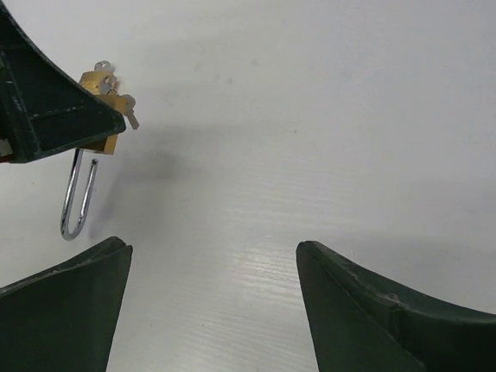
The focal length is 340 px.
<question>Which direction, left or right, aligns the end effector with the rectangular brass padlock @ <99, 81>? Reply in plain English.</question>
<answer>From what I can see, left.</answer>
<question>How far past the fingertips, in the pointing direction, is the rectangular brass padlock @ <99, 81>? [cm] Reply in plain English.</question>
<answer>27.2 centimeters forward.</answer>
